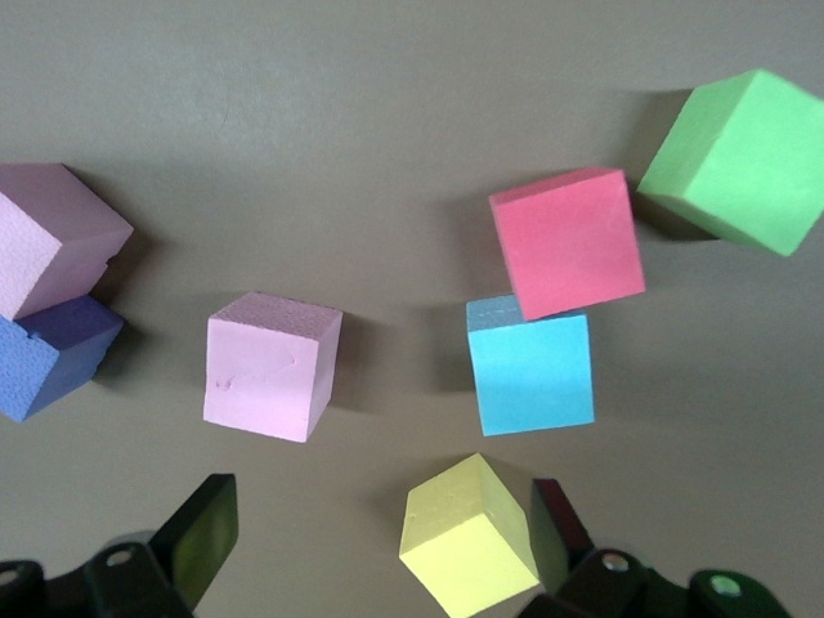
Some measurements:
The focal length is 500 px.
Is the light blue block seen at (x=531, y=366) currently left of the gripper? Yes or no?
No.

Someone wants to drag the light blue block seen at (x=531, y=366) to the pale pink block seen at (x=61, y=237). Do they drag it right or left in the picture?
Left.

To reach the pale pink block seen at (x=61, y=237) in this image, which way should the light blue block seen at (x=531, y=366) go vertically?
Up.

